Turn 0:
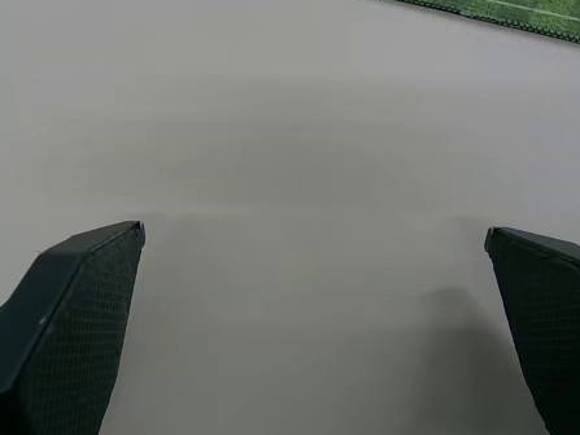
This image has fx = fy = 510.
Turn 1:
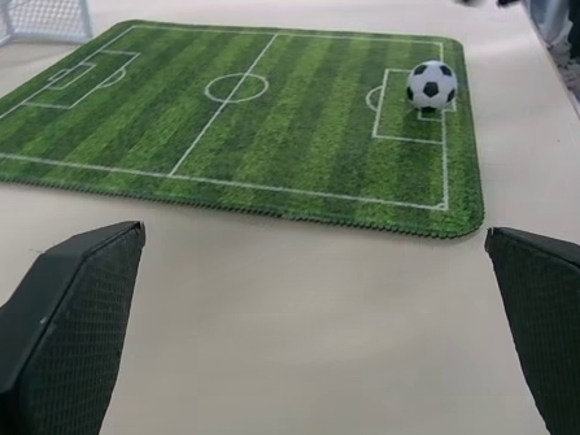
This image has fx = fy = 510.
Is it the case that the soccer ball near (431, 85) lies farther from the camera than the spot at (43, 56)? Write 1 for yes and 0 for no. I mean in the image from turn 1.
0
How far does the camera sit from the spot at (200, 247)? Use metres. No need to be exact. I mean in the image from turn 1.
0.17
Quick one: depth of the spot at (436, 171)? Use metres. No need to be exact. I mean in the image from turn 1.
0.20
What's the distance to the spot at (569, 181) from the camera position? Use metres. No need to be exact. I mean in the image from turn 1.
0.19
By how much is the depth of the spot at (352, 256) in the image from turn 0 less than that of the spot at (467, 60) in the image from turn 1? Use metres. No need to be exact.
0.18
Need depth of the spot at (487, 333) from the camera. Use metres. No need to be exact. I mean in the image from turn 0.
0.10
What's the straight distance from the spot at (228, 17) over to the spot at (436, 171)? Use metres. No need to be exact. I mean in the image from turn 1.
0.23
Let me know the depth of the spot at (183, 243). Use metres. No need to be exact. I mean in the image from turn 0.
0.12
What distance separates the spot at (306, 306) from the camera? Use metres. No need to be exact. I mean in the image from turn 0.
0.11
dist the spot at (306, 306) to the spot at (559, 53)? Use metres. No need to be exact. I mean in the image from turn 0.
0.14
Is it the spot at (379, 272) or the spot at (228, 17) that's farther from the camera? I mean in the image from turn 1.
spot at (228, 17)
